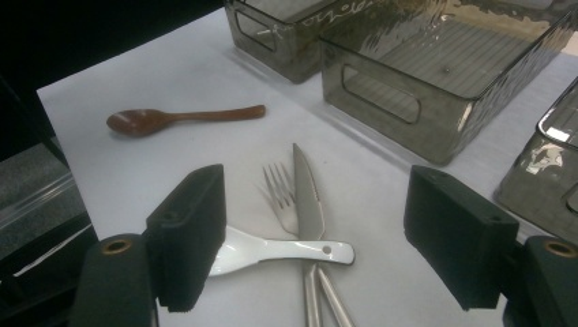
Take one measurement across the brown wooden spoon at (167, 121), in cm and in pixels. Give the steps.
Actual size ≈ 17.1 cm
Opposite edges: (106, 124), (254, 119)
Size in pixels = √((254 − 106)² + (124 − 119)²) = 148 px
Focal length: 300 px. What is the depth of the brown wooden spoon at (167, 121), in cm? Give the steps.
Distance from the camera = focal length × actual size / size in pixels = 300 × 17.1 / 148 = 34.7 cm
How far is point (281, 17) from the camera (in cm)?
46.6
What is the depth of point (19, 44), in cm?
97.8
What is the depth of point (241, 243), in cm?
22.7
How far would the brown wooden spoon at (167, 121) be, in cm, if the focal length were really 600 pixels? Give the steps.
Distance from the camera = focal length × actual size / size in pixels = 600 × 17.1 / 148 = 69.3 cm
